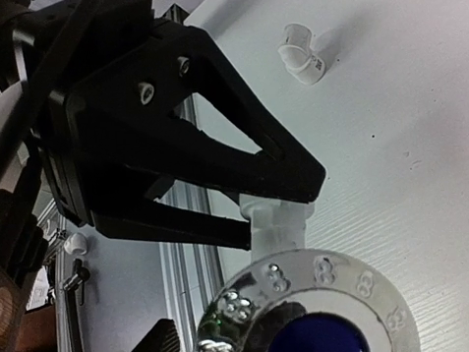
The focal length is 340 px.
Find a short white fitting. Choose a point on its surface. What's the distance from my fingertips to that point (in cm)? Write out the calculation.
Where the fingertips would meet: pixel (267, 331), depth ≈ 9.4 cm
Short white fitting: pixel (302, 53), depth ≈ 35.3 cm
Forward = object depth − fingertip depth = 35.3 − 9.4 = 25.9 cm
Right of the fingertips ≈ 4.3 cm
Down from the fingertips ≈ -16.9 cm
Distance = √(forward² + right² + down²) = √(25.9² + 4.3² + (-16.9)²) = 31.2 cm
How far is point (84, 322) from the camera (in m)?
0.563
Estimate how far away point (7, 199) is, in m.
0.079
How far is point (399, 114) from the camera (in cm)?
30.0
